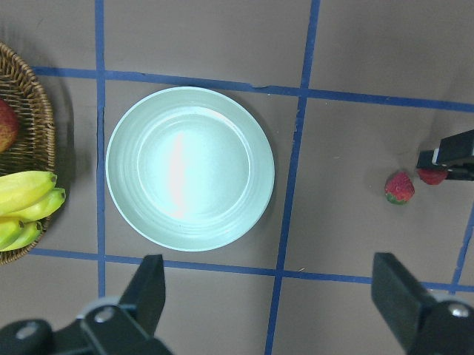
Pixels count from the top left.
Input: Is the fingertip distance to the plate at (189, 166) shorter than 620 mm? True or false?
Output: true
